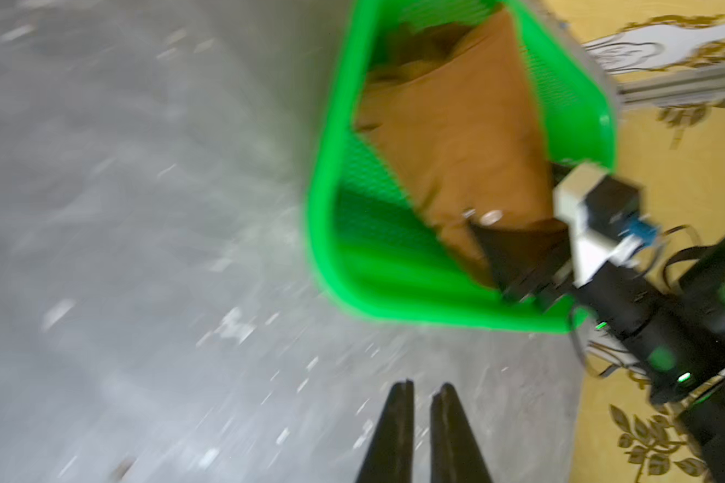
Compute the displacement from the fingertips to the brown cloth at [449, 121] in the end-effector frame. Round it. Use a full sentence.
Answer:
The fingertips will meet the brown cloth at [449, 121] after a gripper-frame move of 3 cm right, 1 cm up and 21 cm forward.
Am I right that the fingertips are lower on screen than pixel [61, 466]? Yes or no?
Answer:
No.
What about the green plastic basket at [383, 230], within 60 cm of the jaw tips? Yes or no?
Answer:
yes
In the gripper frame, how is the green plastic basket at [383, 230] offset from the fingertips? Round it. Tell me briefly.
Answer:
You'd move 3 cm left, 10 cm down and 24 cm forward.
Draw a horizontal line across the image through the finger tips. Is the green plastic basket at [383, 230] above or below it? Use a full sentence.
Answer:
The green plastic basket at [383, 230] appears above the finger tips in the image.
